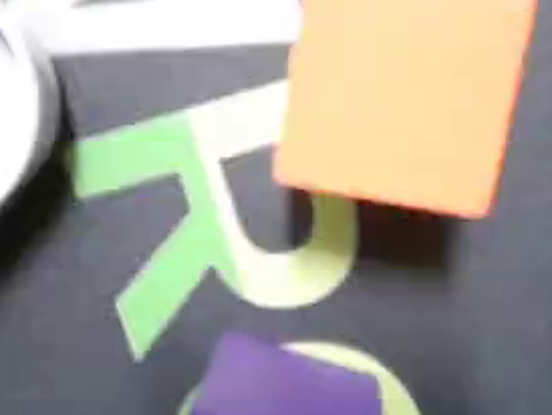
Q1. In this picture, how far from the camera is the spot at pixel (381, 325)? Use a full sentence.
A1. The range from the camera to the spot at pixel (381, 325) is 0.11 m.

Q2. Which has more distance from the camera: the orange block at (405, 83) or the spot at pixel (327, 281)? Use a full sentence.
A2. From the camera's viewpoint, the farther of the spot at pixel (327, 281) and the orange block at (405, 83) is the spot at pixel (327, 281).

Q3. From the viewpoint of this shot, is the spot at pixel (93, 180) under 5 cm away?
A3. no

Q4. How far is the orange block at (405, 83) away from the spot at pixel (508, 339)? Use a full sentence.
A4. Taking depth into account, the orange block at (405, 83) and the spot at pixel (508, 339) are 0.05 m apart.

